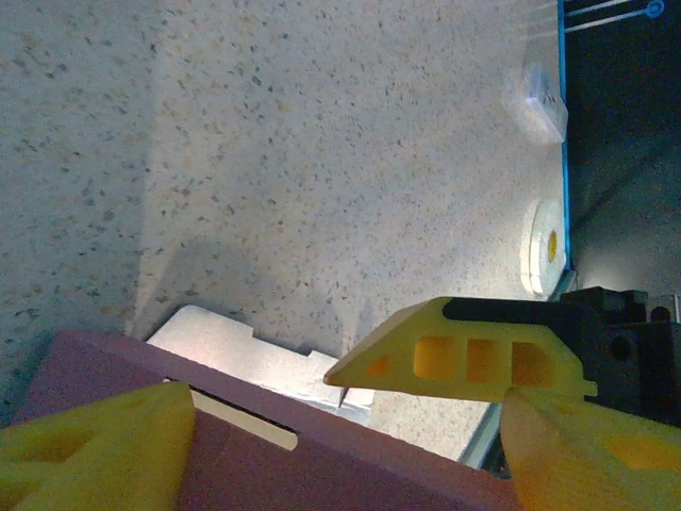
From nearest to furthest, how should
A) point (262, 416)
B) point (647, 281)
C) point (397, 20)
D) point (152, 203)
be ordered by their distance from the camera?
1. point (262, 416)
2. point (152, 203)
3. point (397, 20)
4. point (647, 281)

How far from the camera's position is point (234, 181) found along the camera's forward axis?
172 millimetres

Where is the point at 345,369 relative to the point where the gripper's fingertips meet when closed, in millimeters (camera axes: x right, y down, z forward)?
(0, -4, 16)

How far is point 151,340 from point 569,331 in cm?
13.5

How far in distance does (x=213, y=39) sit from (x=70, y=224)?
87 mm

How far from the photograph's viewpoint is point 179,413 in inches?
3.36

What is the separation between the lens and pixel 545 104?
0.43 m

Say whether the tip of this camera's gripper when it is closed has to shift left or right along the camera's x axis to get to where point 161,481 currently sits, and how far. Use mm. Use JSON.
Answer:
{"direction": "left", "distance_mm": 36}

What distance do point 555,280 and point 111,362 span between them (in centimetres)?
56.7

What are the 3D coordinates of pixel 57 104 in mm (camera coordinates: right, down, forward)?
(-85, -45, 123)

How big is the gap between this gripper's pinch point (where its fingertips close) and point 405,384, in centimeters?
1.9

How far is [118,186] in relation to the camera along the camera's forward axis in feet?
0.45

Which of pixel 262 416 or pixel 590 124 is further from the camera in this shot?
pixel 590 124

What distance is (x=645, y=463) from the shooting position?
69mm

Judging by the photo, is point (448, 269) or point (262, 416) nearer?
point (262, 416)

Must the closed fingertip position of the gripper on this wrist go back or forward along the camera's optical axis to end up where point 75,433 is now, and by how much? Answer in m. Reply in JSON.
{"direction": "back", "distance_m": 0.022}

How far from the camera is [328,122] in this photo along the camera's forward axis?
212 mm

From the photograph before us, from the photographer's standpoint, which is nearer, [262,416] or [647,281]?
[262,416]

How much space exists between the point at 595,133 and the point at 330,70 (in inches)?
20.85

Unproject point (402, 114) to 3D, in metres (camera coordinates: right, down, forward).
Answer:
(0.039, -0.089, 0.261)

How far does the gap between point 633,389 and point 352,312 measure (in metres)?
0.15

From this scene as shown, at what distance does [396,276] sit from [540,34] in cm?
36.7

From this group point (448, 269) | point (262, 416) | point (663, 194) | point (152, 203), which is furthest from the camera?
point (663, 194)

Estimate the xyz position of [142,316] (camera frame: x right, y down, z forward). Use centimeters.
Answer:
(-7.1, 2.2, 14.7)

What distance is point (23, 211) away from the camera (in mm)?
119

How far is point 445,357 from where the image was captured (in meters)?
0.11

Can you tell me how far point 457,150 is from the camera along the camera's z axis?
324 mm
